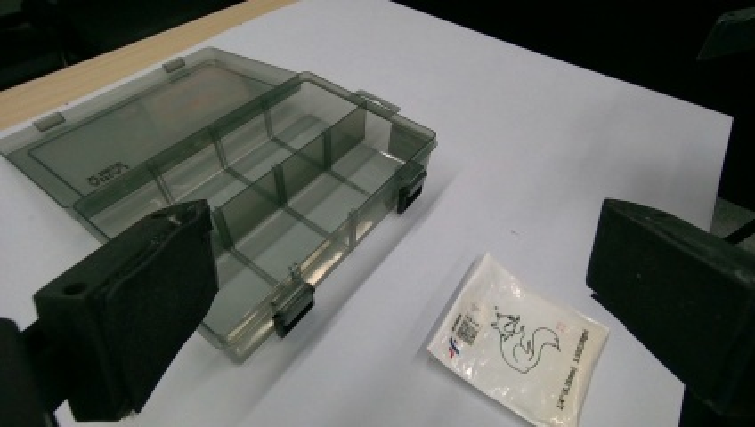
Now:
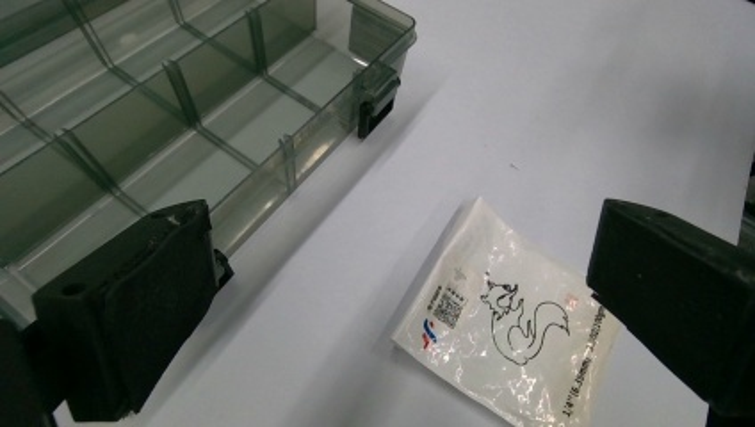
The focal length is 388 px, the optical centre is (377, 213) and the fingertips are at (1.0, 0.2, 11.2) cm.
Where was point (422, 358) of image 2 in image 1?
[450, 365]
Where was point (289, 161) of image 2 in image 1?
[353, 226]
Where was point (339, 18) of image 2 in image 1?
[381, 131]
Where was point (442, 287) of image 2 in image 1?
[462, 315]
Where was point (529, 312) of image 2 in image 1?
[529, 335]
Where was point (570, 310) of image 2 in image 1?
[560, 334]
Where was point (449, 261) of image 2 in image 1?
[466, 297]
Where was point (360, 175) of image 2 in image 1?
[400, 238]
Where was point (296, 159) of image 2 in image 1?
[357, 226]
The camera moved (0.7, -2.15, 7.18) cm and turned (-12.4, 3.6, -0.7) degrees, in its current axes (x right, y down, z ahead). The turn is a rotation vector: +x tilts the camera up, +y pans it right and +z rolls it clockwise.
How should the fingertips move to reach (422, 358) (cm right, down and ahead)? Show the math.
Same point in image 1: (450, 365)
Lens distortion: small
Without the rotation = (450, 365) rotated by (12.4, -3.6, 0.7) degrees = (420, 274)
Disparity in y = 274 − 358 = -84 px
Pixels from centre = 274 − 213 = 61 px
Depth = (focal length × move down − pixels from centre × move ahead) / disparity = (388 × (-2.15) − 61 × 7.18) / (-84) = (-834.2 − 437.98) / (-84) = -1272.18 / (-84) = 15.1 cm
Right of the camera = (x − centre x) × depth / focal length = (422 − 377) × 15.1 / 388 = 1.8 cm
Down from the camera = (y − centre y) × depth / focal length = (358 − 213) × 15.1 / 388 = 5.6 cm
From the fingertips = (right, down, depth) − fingertips = (1.8, 5.6, 15.1) − (1.0, 0.2, 11.2) = (0.8, 5.4, 3.9) cm
Would closing now pinch that exact spot? no
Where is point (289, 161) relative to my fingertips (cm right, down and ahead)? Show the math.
Same point in image 1: (353, 226)
Lens distortion: small
Without the rotation = (353, 226) rotated by (12.4, -3.6, 0.7) degrees = (328, 141)
Disparity in x = 328 − 289 = 39 px
Pixels from centre = 328 − 377 = -49 px
Depth = (focal length × move right − pixels from centre × move ahead) / disparity = (388 × 0.7 − (-49) × 7.18) / 39 = (271.6 − (-351.82)) / 39 = 623.42 / 39 = 16.0 cm
Right of the camera = (x − centre x) × depth / focal length = (289 − 377) × 16.0 / 388 = -3.6 cm
Down from the camera = (y − centre y) × depth / focal length = (161 − 213) × 16.0 / 388 = -2.1 cm
From the fingertips = (right, down, depth) − fingertips = (-3.6, -2.1, 16.0) − (1.0, 0.2, 11.2) = (-4.6, -2.3, 4.8) cm
Would closing now pinch that exact spot? no
